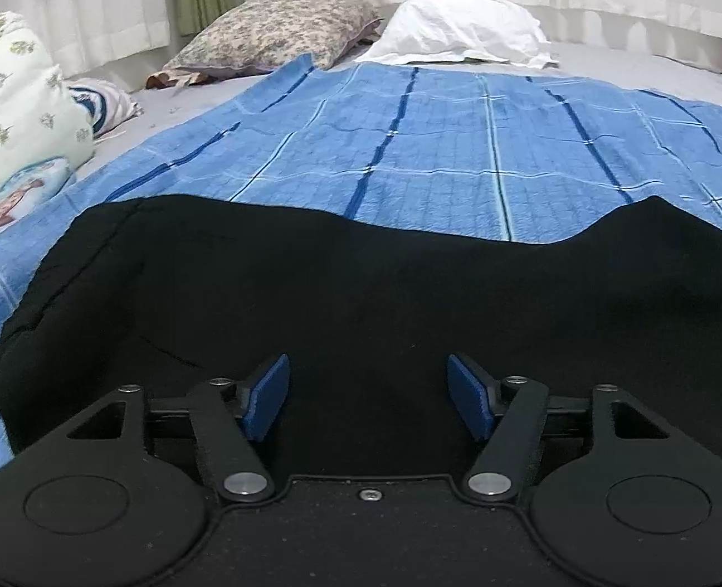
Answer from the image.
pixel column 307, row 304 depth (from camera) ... 19cm.
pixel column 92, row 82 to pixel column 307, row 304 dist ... 92cm.
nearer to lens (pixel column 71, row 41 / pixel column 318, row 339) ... Pixel column 318, row 339.
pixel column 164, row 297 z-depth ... 19cm.
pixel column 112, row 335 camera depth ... 17cm.
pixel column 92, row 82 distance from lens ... 71cm.
